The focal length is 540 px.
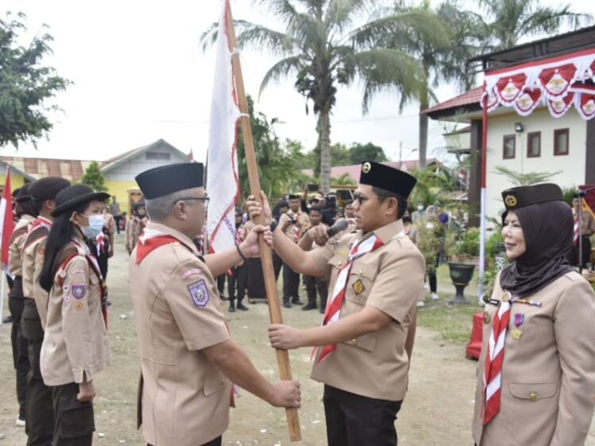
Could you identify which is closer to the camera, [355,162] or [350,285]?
[350,285]

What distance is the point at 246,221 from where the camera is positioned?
10.4m

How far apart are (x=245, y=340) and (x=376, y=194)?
5.45 m

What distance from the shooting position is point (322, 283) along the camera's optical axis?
394 inches

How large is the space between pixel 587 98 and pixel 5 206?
33.9 ft

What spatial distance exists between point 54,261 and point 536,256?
8.84 ft

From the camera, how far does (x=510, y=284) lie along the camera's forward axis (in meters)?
2.58

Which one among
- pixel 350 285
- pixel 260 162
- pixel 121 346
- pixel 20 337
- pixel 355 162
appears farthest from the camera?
pixel 355 162

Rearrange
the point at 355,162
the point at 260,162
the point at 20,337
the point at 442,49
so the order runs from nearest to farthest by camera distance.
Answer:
the point at 20,337
the point at 260,162
the point at 442,49
the point at 355,162

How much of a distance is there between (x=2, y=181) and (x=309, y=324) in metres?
35.2

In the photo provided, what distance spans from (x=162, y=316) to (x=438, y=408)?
378 centimetres

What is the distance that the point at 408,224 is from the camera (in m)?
10.2

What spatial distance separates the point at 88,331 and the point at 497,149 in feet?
62.4

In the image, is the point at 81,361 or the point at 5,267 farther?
the point at 5,267

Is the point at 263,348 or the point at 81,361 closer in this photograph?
the point at 81,361

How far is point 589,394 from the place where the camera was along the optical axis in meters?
2.24

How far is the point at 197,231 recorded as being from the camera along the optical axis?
2.58 m

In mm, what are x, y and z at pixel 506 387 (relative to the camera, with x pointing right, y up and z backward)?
(954, -752, -2481)

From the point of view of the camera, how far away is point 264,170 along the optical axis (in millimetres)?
18239

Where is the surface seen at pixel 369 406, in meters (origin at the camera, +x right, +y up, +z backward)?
(0.35, -0.91, -2.68)

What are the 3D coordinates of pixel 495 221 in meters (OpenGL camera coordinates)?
(5.40, 0.05, -14.82)

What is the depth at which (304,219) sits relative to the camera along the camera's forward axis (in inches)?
447

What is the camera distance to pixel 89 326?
129 inches
